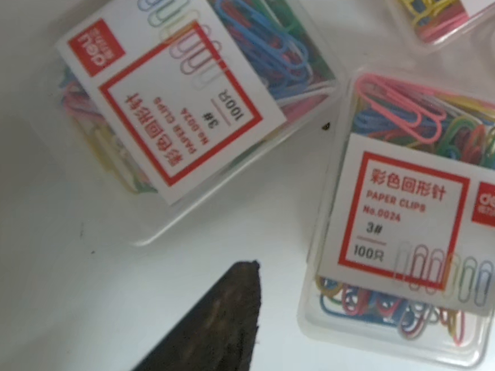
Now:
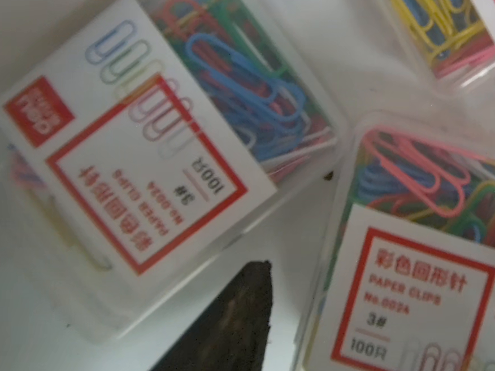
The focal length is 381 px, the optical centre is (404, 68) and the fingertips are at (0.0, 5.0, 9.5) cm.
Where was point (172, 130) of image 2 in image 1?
[203, 66]
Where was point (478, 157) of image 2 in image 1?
[452, 95]
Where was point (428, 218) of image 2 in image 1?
[414, 146]
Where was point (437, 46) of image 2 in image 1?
[419, 13]
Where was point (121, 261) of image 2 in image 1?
[155, 174]
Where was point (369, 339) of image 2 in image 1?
[369, 244]
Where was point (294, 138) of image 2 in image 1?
[299, 86]
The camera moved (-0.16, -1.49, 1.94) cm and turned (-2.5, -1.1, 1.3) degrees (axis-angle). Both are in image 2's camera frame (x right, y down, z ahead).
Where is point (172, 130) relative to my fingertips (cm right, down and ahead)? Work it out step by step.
In image 1: (203, 66)
Lens distortion: small
With the camera's turn undone = (203, 66) rotated by (2.5, 1.1, -1.3) degrees = (212, 54)
Parallax in y = 54 - 130 = -76 px
Pixels from centre = 54 - 68 = -14 px
Depth = (focal length * move down - pixels from centre * move ahead) / parallax = (381 * (-1.49) - (-14) * 1.94) / (-76) = (-567.69 - (-27.16)) / (-76) = -540.53 / (-76) = 7.1 cm
Right of the camera = (x - centre x) * depth / focal length = (172 - 404) * 7.1 / 381 = -4.3 cm
Down from the camera = (y - centre y) * depth / focal length = (130 - 68) * 7.1 / 381 = 1.2 cm
From the fingertips = (right, down, depth) - fingertips = (-4.3, 1.2, 7.1) - (0.0, 5.0, 9.5) = (-4.3, -3.8, -2.4) cm
Between the fingers? no
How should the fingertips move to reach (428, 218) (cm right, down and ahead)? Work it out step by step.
In image 1: (414, 146)
Lens distortion: small
With the camera's turn undone = (414, 146) rotated by (2.5, 1.1, -1.3) degrees = (423, 129)
Parallax in y = 129 - 218 = -89 px
Pixels from centre = 129 - 68 = 61 px
Depth = (focal length * move down - pixels from centre * move ahead) / parallax = (381 * (-1.49) - 61 * 1.94) / (-89) = (-567.69 - 118.34) / (-89) = -686.03 / (-89) = 7.7 cm
Right of the camera = (x - centre x) * depth / focal length = (428 - 404) * 7.7 / 381 = 0.5 cm
Down from the camera = (y - centre y) * depth / focal length = (218 - 68) * 7.7 / 381 = 3.0 cm
From the fingertips = (right, down, depth) - fingertips = (0.5, 3.0, 7.7) - (0.0, 5.0, 9.5) = (0.5, -2.0, -1.8) cm
Between the fingers? no
